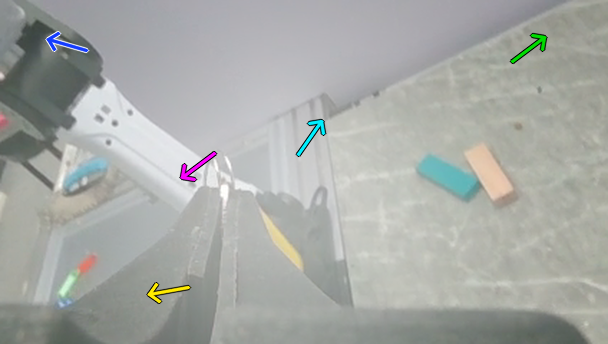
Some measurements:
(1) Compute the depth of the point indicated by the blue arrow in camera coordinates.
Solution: 0.511 m
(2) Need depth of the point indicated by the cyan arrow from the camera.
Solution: 0.872 m
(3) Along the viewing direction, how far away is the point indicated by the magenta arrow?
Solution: 0.563 m
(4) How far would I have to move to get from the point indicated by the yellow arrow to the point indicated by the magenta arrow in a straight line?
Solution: 0.488 m
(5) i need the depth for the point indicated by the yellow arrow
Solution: 0.084 m
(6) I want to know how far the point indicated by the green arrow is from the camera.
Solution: 0.760 m
